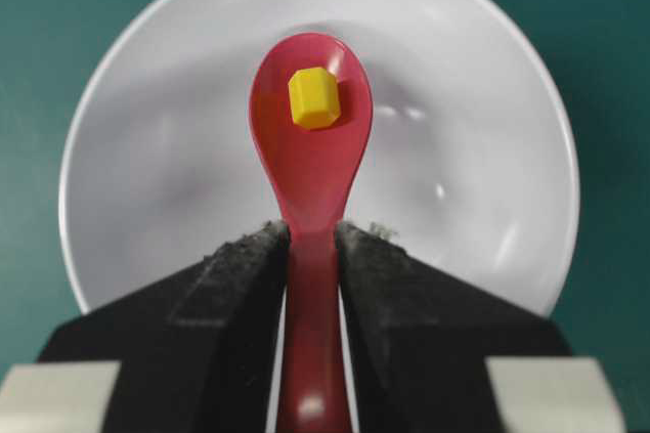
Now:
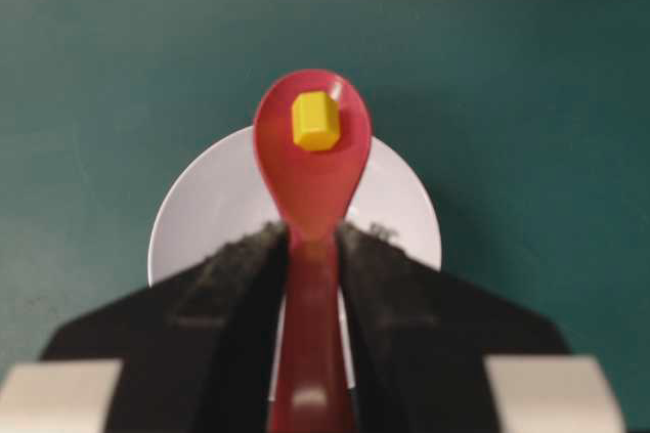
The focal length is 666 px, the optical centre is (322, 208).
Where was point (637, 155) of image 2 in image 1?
out of view
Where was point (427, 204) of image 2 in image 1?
[553, 102]
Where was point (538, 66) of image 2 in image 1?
out of view
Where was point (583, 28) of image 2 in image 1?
out of view
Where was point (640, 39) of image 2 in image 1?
out of view
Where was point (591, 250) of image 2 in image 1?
out of view
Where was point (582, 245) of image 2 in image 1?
out of view
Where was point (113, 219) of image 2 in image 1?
[29, 124]
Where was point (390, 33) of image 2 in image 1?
out of view
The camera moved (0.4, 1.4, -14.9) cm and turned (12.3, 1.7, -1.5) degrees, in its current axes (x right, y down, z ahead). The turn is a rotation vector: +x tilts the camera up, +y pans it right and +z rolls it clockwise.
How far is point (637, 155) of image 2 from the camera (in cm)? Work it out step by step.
In image 1: out of view, so can't triangulate
Depth ≈ 39.8 cm
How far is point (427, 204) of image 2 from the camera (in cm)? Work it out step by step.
In image 1: (553, 102)
Lens distortion: small
Without the rotation = (553, 102) rotated by (-12.3, -1.7, 1.5) degrees = (530, 252)
Parallax in x = 530 - 427 = 103 px
Pixels from centre = 530 - 322 = 208 px
Depth = (focal length × move right - pixels from centre × move ahead) / parallax = (666 × 0.4 - 208 × (-14.9)) / 103 = (266.4 - (-3099.2)) / 103 = 3365.6 / 103 = 32.7 cm
